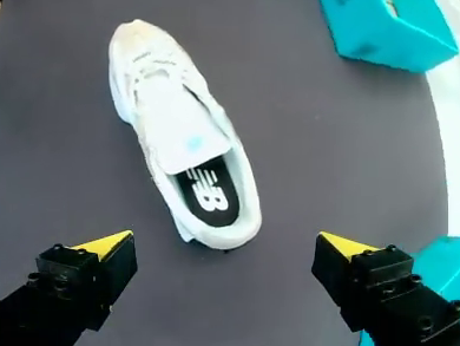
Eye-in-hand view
Input: Which direction, right or left, gets the shoe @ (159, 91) over to the teal box @ (412, 39)?
Output: right
Input: Is the shoe slimmer than 8 inches?
Output: Yes.
Input: quick one: in the image, would the shoe go down or up to get to the teal box @ (412, 39)?
Output: up
